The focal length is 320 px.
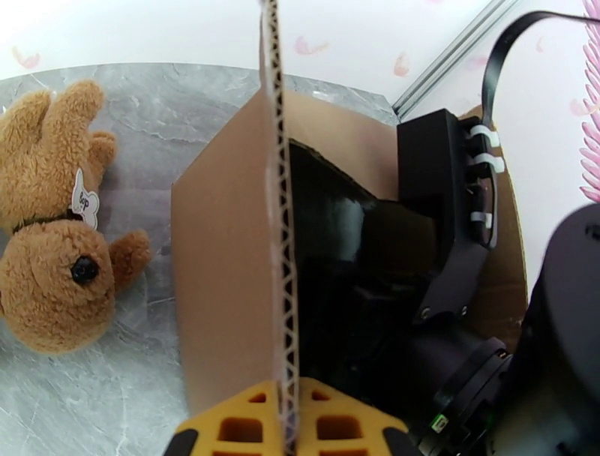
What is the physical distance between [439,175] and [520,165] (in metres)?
0.53

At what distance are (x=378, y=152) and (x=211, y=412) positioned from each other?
0.14 meters

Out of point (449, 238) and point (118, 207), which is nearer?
point (449, 238)

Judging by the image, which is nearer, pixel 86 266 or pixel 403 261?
pixel 86 266

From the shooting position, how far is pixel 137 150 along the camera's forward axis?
338 mm

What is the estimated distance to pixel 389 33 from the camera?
48.2cm

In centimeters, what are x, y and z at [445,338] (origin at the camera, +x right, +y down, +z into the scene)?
(6.1, 4.2, 11.2)

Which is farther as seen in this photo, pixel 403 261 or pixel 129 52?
pixel 129 52

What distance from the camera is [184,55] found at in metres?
0.42

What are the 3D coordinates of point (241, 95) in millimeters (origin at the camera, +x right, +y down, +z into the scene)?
(-82, -214, 452)

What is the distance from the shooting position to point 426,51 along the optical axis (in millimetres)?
540

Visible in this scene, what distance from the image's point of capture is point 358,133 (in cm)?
14.8

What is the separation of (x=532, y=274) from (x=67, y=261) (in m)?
0.69

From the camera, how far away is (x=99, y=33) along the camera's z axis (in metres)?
0.31

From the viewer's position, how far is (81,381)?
0.21 meters

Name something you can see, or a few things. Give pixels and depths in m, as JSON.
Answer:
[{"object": "teddy bear", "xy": [52, 247], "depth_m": 0.159}]

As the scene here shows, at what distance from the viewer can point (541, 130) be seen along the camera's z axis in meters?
0.42

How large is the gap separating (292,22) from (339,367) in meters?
0.50
